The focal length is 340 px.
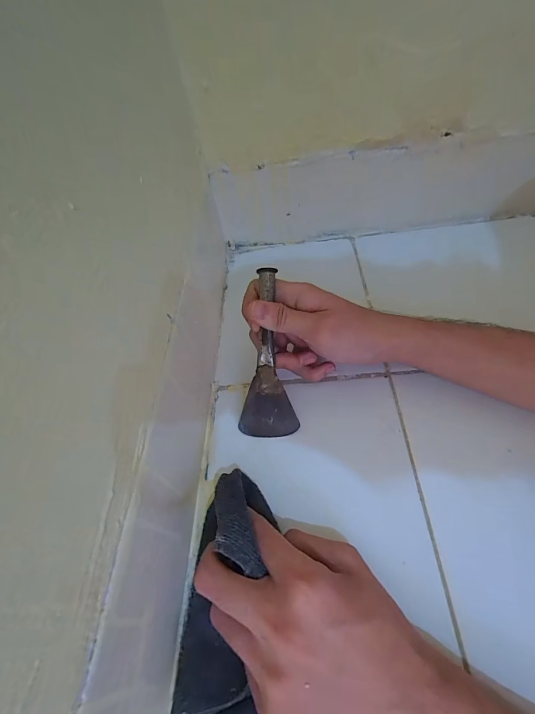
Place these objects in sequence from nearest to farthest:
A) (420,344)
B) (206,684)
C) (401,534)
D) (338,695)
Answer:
(338,695), (206,684), (401,534), (420,344)

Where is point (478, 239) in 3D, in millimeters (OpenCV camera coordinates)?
(268, -149, 428)

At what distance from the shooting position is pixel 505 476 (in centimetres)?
25.4

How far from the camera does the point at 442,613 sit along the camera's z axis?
21.3cm

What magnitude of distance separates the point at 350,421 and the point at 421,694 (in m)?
0.170

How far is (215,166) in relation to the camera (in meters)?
0.370

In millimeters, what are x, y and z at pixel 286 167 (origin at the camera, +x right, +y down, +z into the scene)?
(21, -206, 369)

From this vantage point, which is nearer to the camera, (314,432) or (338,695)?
(338,695)

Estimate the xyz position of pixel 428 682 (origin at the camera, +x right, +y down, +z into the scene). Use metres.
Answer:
(0.079, 0.160, 0.166)

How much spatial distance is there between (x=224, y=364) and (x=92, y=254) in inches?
14.07

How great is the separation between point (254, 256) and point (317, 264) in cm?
8.3

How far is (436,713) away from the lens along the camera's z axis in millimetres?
160

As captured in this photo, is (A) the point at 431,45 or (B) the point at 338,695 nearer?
(B) the point at 338,695

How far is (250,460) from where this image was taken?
28.6 centimetres

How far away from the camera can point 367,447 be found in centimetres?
28.2

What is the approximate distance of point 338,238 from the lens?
0.438m

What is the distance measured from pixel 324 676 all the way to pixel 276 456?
141 millimetres

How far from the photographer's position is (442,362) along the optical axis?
271 mm

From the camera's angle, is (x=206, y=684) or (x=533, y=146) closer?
(x=206, y=684)

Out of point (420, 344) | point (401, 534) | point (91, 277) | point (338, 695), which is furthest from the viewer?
point (91, 277)

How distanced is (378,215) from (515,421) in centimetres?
27.5

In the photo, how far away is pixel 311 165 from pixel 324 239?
0.096 meters

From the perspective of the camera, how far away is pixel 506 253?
0.432 meters
